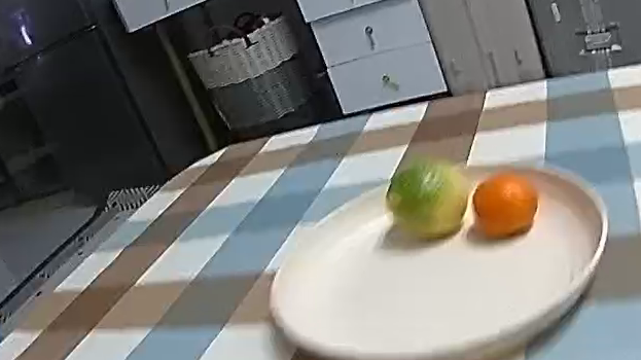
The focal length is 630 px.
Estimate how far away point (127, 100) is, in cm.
244.2
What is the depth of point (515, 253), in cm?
36.0
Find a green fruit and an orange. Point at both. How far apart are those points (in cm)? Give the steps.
Green fruit: pixel (426, 196), depth ≈ 39.2 cm
Orange: pixel (506, 201), depth ≈ 36.3 cm
Offset across the image ≈ 4.4 cm
Depth offset = 39.2 - 36.3 = 2.9 cm
Straight-line distance = √(offset across the image² + depth offset²) = √(4.4² + 2.9²) = 5.3 cm
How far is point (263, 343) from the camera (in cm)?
39.4
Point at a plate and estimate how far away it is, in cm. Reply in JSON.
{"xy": [363, 293], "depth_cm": 39.2}
